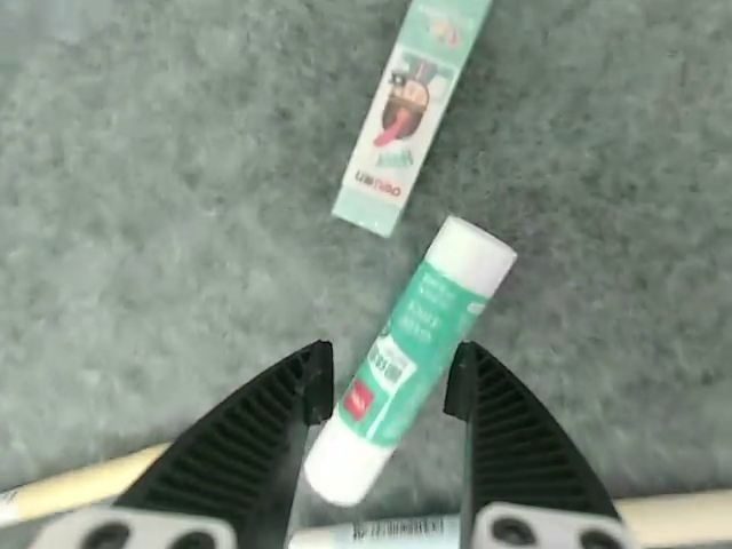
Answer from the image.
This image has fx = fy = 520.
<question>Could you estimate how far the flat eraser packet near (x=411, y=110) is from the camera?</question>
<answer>124 mm</answer>
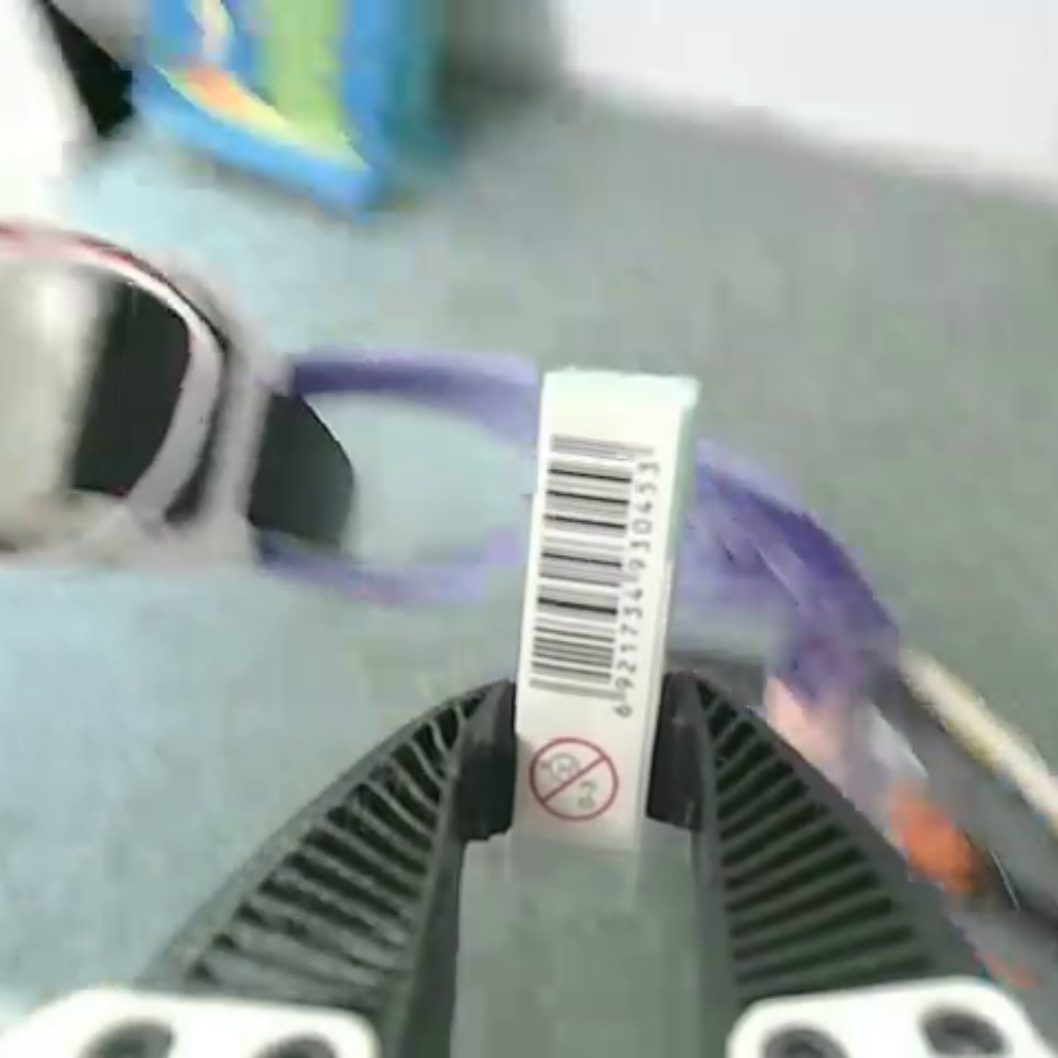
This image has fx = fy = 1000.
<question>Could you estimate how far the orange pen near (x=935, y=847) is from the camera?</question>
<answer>296 mm</answer>
